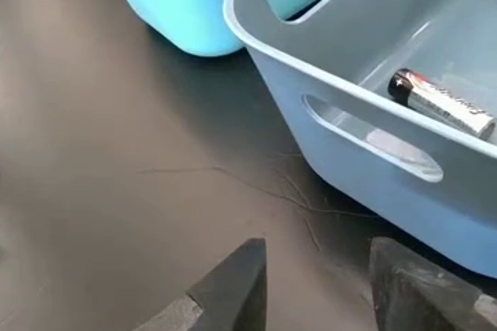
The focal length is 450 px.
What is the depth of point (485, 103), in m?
0.198
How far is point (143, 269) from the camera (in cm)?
18.9
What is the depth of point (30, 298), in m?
0.193
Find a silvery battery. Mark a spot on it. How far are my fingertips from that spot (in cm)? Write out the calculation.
Where the fingertips would meet: at (312, 258), depth ~ 10.9 cm
Silvery battery: at (415, 92), depth ~ 20.0 cm
Forward = object depth - fingertip depth = 20.0 - 10.9 = 9.1 cm
Right of the fingertips ~ 5.5 cm
Down from the fingertips ~ -5.9 cm
Total distance = sqrt(forward**2 + right**2 + down**2) = sqrt(9.1**2 + 5.5**2 + (-5.9)**2) = 12.2 cm
